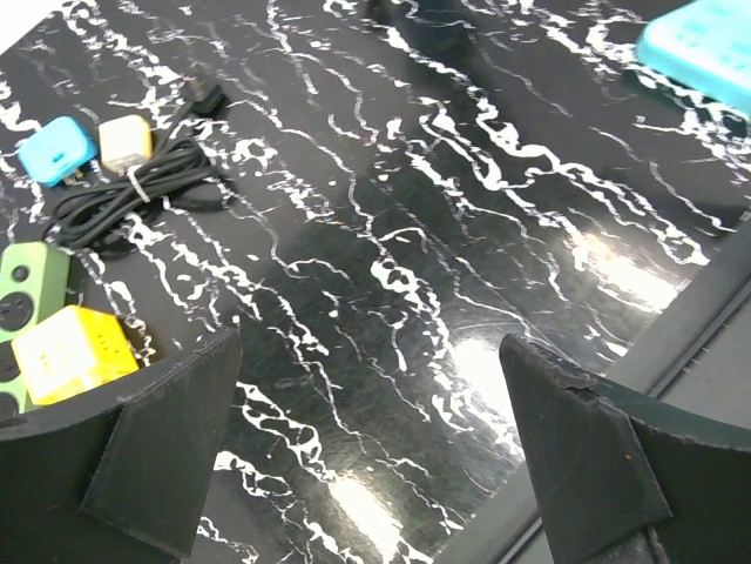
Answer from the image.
Operator: If the robot exchanged the positions of the yellow cube at (76, 351) and the black plug, would the black plug appear on the left or right of the yellow cube at (76, 351)? Answer in JSON.
Robot: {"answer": "left"}
Operator: If the yellow cube at (76, 351) got shoved away from the black plug, would it move to the right from the camera's view? Answer in JSON.
Robot: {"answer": "no"}
Operator: If a printer prints this photo starting from its bottom edge, which of the black plug or the yellow cube at (76, 351) gets printed first? Answer in JSON.
Robot: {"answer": "the yellow cube"}
